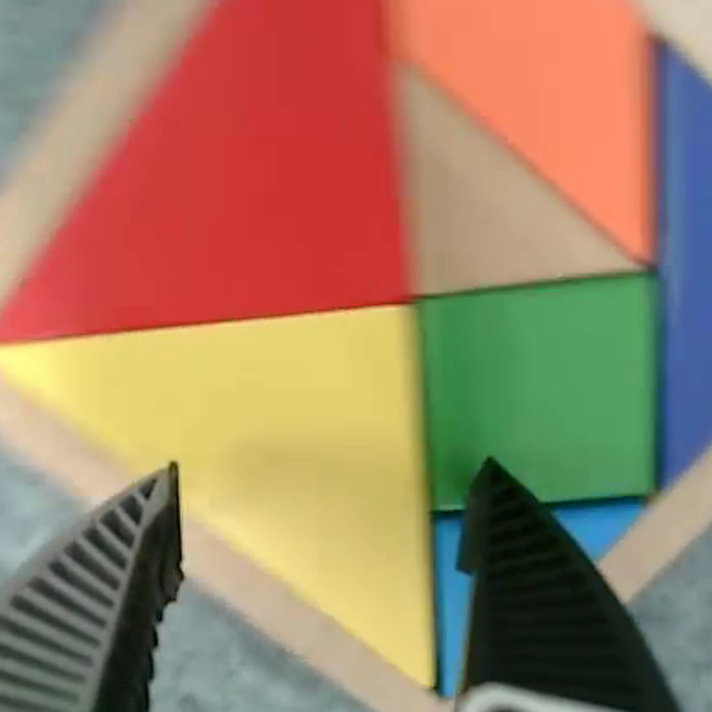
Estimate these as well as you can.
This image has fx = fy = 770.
the green square at (x=537, y=371) span across (mm) = 36
the yellow triangle at (x=288, y=417) observed depth (mm) = 123
